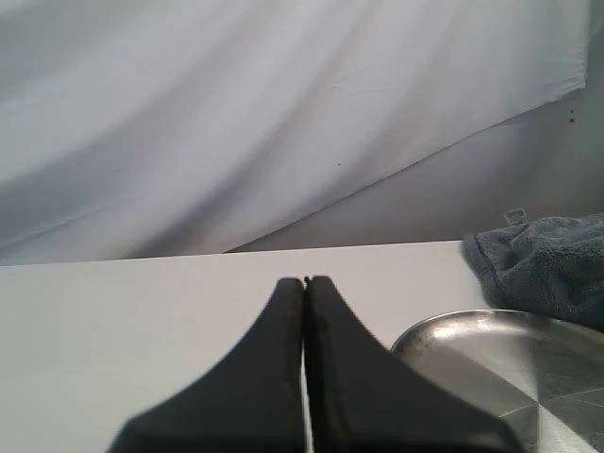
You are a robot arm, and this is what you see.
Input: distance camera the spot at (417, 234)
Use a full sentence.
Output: In camera coordinates, the spot at (417, 234) has a depth of 81.1 centimetres.
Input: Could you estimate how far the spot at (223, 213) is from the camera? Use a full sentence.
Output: From the lens, the spot at (223, 213) is about 72.3 centimetres away.
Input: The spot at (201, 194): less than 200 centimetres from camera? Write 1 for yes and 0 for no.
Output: 1
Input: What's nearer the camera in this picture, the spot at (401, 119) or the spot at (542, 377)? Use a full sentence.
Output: In the comparison between the spot at (401, 119) and the spot at (542, 377), the closer to the camera is the spot at (542, 377).
